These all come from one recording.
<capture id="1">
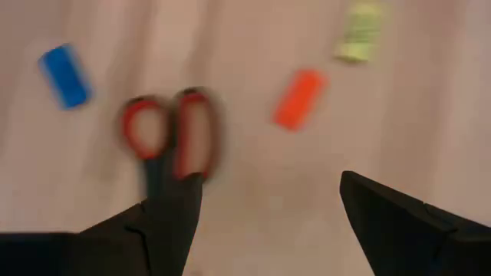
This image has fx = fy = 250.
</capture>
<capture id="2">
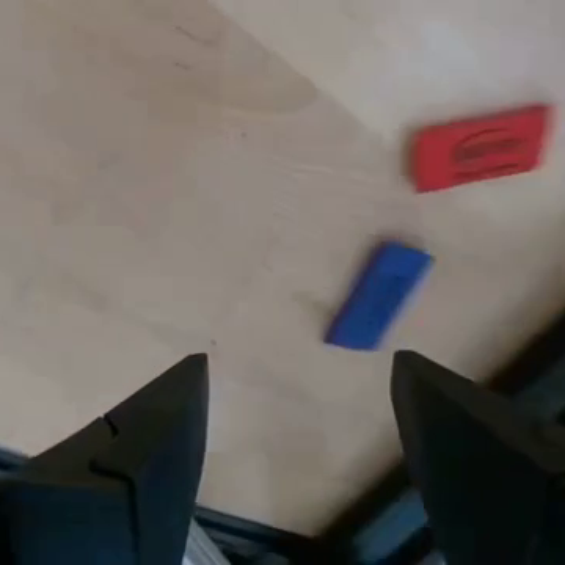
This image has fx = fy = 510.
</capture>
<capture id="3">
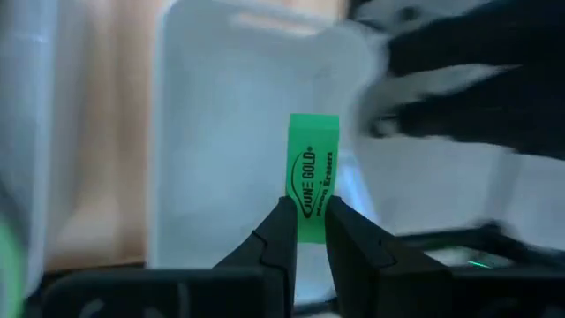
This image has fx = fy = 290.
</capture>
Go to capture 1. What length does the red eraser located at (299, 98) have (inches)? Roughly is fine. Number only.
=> 2
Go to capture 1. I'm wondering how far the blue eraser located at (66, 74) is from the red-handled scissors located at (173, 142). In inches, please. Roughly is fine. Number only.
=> 4
